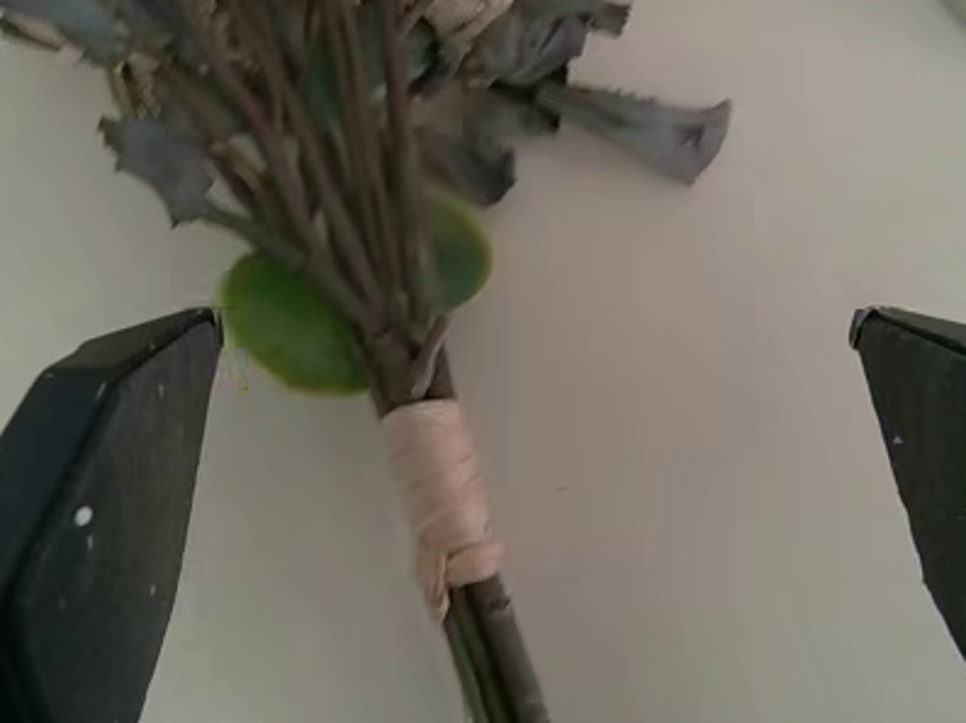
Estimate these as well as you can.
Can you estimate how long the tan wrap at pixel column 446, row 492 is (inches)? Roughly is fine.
It's 1 inch long.
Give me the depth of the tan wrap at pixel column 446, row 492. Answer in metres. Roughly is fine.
It's roughly 0.14 metres from the lens.
